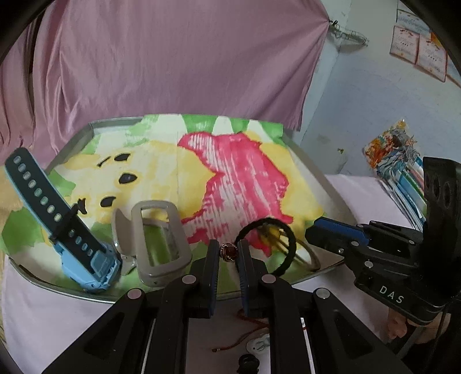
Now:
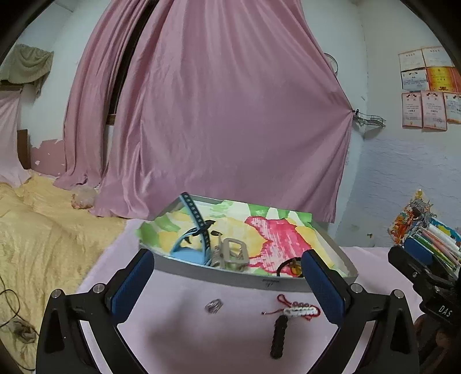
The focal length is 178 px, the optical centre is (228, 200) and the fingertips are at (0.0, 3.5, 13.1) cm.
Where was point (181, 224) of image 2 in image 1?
[79, 177]
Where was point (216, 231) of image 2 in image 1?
[129, 174]
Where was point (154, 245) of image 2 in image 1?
[34, 243]
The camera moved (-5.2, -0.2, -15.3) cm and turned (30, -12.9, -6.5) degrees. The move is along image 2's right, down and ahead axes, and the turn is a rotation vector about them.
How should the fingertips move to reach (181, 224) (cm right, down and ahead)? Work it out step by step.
In image 1: (79, 177)
Lens distortion: too large to triangulate
Depth by eye: about 34.5 cm
Right of the camera: about -9.4 cm
Down from the camera: about 4.9 cm
Offset = (right, down, depth) - fingertips = (-9.4, 4.9, 34.5) - (0.0, 3.5, 13.1) = (-9.4, 1.4, 21.4) cm
Is that point where the fingertips would close? no
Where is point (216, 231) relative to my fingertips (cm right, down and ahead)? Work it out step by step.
In image 1: (129, 174)
Lens distortion: too large to triangulate
Depth by eye: about 35.4 cm
Right of the camera: about -2.3 cm
Down from the camera: about 6.3 cm
Offset = (right, down, depth) - fingertips = (-2.3, 6.3, 35.4) - (0.0, 3.5, 13.1) = (-2.3, 2.8, 22.3) cm
Is that point where the fingertips would close? no
